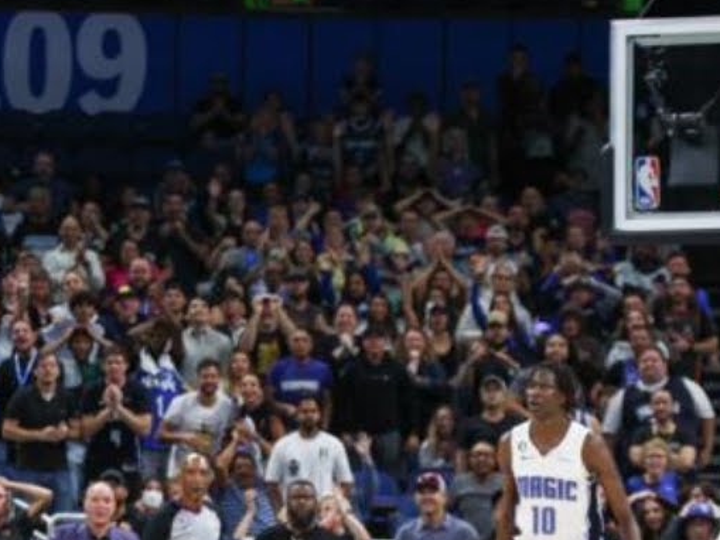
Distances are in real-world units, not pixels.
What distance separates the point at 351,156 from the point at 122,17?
3.52m

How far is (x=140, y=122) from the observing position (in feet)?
99.2

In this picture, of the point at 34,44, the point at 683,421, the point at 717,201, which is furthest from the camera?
the point at 34,44

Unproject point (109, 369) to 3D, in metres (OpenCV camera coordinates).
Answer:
(-1.85, 0.74, 21.27)

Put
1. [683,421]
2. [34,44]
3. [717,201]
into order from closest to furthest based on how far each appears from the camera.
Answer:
[717,201]
[683,421]
[34,44]

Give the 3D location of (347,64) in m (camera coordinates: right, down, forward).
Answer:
(-0.14, -2.21, 31.10)

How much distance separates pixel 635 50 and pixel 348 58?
42.6ft

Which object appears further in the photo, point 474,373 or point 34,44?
point 34,44

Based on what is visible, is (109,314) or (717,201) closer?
(717,201)

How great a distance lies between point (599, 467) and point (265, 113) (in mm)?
14438

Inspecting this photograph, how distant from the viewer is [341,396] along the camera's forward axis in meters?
22.2

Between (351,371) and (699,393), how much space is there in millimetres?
2638

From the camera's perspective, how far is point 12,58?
3044 cm

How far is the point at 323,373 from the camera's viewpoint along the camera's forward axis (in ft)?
72.7

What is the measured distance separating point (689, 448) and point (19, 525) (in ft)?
16.4

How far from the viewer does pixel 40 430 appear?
68.9ft

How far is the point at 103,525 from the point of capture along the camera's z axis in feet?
62.3

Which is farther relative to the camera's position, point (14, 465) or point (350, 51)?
point (350, 51)

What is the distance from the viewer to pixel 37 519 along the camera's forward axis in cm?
2015

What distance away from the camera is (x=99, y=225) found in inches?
991

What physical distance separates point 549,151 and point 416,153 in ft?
4.40

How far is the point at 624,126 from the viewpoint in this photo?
18.5 meters

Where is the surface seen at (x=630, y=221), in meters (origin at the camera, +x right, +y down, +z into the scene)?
(1.70, -0.31, 18.31)
